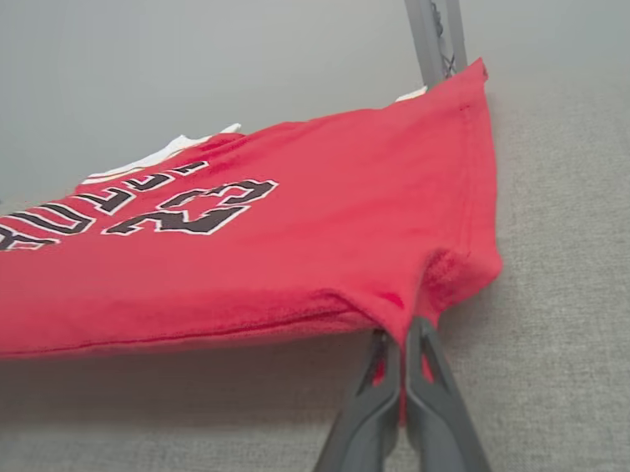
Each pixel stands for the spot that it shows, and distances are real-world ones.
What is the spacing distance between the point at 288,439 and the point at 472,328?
86 mm

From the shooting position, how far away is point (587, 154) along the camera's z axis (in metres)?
0.22

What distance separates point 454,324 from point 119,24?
0.76 metres

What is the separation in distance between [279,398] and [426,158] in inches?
6.41

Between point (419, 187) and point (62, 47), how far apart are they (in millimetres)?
773

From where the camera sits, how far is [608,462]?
0.339 ft

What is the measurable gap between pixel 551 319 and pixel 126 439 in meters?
0.19

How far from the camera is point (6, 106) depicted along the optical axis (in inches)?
34.95

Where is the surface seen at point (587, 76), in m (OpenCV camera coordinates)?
(0.213, -0.129, 0.308)

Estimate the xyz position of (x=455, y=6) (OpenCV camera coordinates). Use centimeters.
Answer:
(19.6, -32.1, 59.3)

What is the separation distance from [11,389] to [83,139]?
0.73 meters

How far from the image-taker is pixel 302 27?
2.178 feet

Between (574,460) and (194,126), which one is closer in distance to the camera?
(574,460)

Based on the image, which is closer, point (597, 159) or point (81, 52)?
point (597, 159)

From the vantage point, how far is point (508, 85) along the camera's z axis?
0.34m

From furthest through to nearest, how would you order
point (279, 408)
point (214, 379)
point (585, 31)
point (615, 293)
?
point (585, 31) → point (214, 379) → point (279, 408) → point (615, 293)

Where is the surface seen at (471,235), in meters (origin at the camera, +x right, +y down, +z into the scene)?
(0.071, -0.001, 0.181)

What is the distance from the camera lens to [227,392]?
18.8 cm

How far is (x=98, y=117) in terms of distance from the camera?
85.5 centimetres

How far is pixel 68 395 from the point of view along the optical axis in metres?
0.23

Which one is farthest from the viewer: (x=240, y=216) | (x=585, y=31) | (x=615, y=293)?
(x=585, y=31)

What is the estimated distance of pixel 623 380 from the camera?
0.12m

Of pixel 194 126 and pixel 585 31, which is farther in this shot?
pixel 194 126
